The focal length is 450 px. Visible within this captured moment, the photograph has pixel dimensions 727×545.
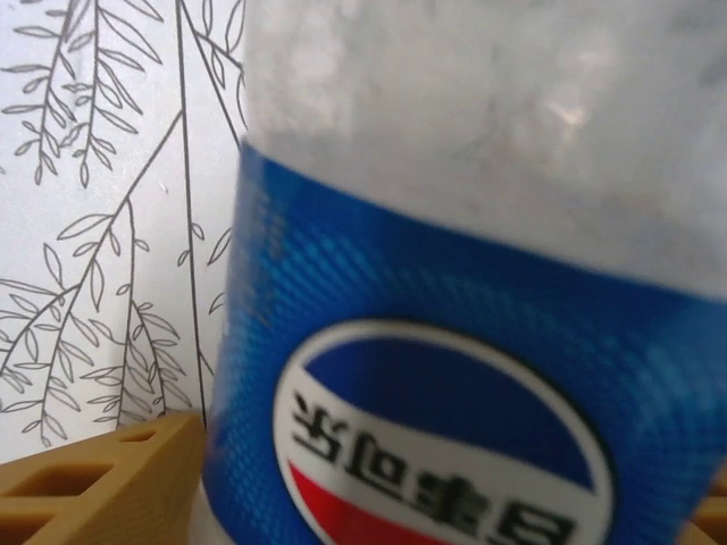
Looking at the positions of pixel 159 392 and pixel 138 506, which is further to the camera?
pixel 159 392

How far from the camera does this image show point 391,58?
71 mm

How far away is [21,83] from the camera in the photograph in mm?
70

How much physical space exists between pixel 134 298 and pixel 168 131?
0.03 m

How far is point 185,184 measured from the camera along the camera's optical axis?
0.254 ft

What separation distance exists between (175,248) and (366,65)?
0.05 metres

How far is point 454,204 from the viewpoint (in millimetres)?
74

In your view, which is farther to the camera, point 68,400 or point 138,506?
point 68,400

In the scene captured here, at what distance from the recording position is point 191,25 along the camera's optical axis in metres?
0.07

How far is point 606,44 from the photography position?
0.07 metres

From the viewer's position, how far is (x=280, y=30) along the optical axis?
0.07 meters

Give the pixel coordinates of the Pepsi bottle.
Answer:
[454, 375]

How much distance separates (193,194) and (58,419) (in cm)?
5.6

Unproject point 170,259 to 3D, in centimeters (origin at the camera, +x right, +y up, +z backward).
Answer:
(-3.5, 0.2, -8.2)

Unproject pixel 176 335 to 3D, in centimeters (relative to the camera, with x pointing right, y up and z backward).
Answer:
(-3.7, -1.2, -8.7)

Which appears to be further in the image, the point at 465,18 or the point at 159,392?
the point at 159,392

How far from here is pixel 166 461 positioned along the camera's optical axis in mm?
77
